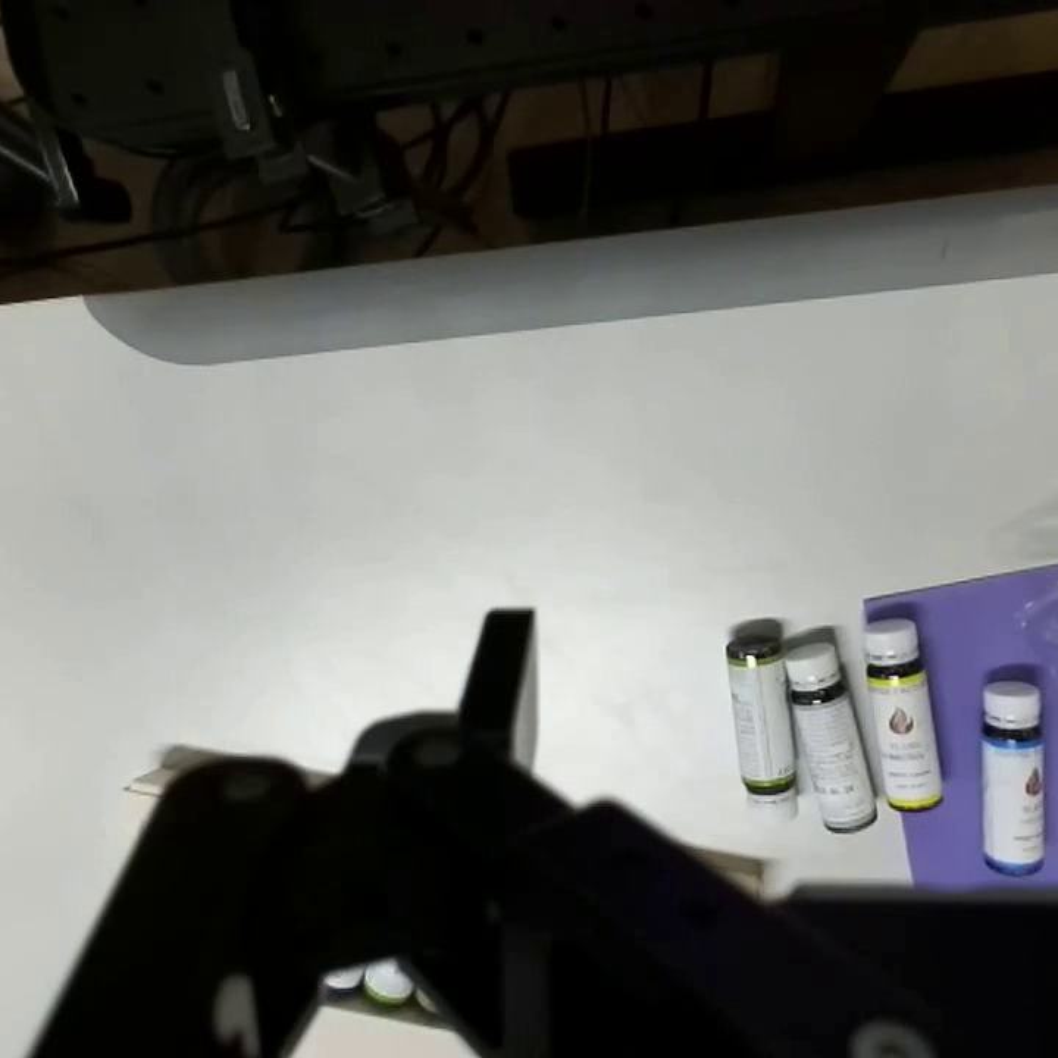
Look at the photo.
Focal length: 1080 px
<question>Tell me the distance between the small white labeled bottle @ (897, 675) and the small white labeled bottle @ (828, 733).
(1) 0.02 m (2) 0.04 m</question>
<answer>2</answer>
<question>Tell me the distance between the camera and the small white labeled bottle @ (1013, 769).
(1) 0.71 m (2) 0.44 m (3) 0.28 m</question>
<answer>2</answer>
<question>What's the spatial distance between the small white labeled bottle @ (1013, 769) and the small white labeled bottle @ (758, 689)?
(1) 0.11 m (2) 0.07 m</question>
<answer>1</answer>
